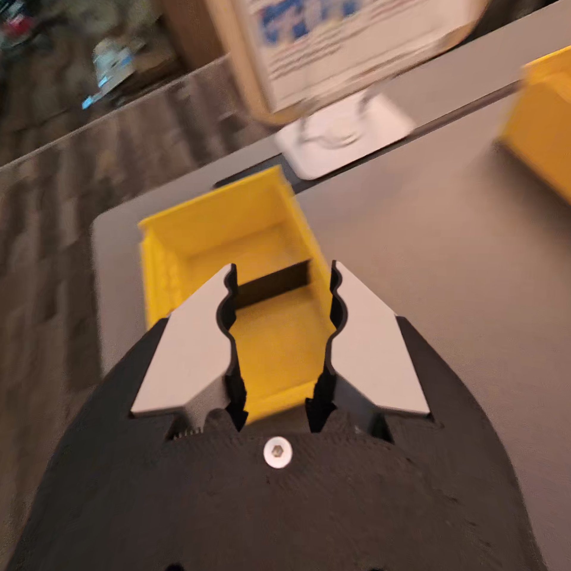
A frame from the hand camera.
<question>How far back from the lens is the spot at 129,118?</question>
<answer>Measured from the camera, the spot at 129,118 is 2024 millimetres away.</answer>
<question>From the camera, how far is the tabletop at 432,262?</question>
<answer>From the viewpoint of this photo, the tabletop at 432,262 is 349 millimetres away.</answer>
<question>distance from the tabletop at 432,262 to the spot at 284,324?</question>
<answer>The 3D distance between the tabletop at 432,262 and the spot at 284,324 comes to 235 millimetres.</answer>
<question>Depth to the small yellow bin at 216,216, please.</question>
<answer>The small yellow bin at 216,216 lies at roughly 372 millimetres from the camera.</answer>
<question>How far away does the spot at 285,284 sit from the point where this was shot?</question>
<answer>Looking through the camera, the spot at 285,284 is about 353 millimetres away.</answer>
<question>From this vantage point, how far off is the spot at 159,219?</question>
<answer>The image puts the spot at 159,219 at a depth of 346 millimetres.</answer>
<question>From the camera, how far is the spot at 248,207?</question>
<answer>Along the camera's viewing axis, the spot at 248,207 is 375 millimetres out.</answer>
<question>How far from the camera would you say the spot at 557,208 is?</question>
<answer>From the viewpoint of this photo, the spot at 557,208 is 345 millimetres away.</answer>
